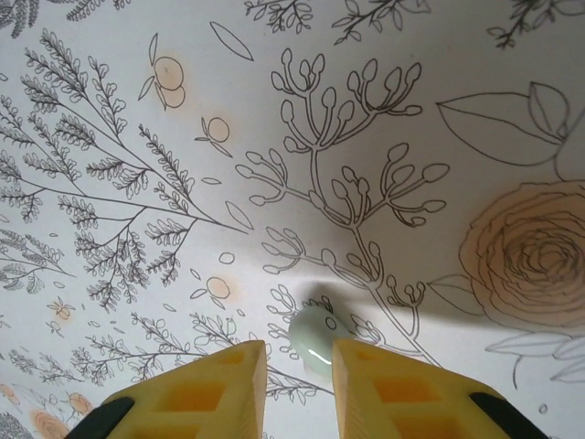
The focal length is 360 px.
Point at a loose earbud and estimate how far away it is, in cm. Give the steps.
Pixel: (313, 340)
Endpoints: (305, 361), (328, 313)
Apparent span = √((328 − 305)² + (361 − 313)²) = 53 px
True span ≈ 1.6 cm
Distance from the camera = focal length × true span ÷ apparent span = 360 × 1.6 ÷ 53 = 10.9 cm
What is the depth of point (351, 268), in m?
0.10
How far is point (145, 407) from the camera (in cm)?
6.0
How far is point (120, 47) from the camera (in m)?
0.10
